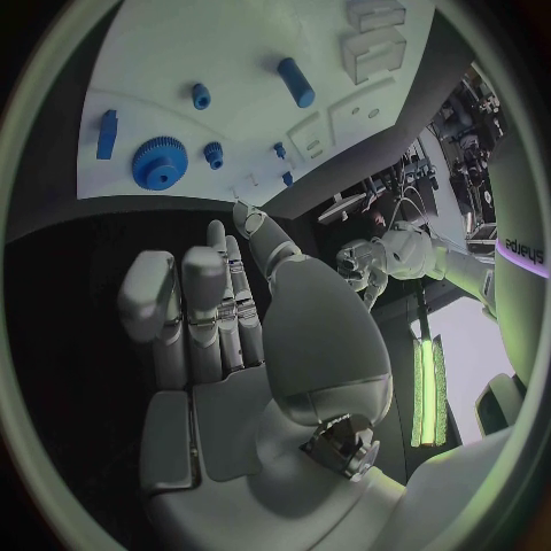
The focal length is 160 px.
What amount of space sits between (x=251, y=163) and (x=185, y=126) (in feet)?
0.42

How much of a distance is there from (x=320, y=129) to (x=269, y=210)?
1.021ft

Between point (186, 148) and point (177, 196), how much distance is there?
0.09 m

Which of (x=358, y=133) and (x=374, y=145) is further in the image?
(x=374, y=145)

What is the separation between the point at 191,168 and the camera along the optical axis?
6.55 inches

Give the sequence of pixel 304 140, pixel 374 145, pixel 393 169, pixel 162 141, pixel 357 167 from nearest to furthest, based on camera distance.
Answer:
pixel 162 141, pixel 304 140, pixel 374 145, pixel 357 167, pixel 393 169

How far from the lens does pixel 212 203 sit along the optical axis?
0.952 ft

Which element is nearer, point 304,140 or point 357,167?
point 304,140

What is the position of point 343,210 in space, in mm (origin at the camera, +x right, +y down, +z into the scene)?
(872, -623, 1683)

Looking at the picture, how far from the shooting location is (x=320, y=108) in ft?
0.51

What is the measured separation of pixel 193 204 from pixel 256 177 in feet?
0.41

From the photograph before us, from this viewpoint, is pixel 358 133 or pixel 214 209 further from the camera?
pixel 214 209

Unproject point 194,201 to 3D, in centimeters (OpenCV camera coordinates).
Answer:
(-13.6, -10.5, 24.3)

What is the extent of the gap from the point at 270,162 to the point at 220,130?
12.3 centimetres

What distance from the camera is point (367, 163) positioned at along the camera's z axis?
0.42m

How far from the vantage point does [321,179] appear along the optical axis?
0.42 meters

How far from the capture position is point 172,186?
0.17 m

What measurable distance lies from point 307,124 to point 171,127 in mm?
170

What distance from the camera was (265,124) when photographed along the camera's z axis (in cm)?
15.5

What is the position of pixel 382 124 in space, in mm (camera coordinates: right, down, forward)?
(225, -244, 207)

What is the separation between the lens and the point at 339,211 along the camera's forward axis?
1.67 meters

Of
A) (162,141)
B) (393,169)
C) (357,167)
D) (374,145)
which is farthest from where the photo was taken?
(393,169)

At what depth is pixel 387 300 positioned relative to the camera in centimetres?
253.4
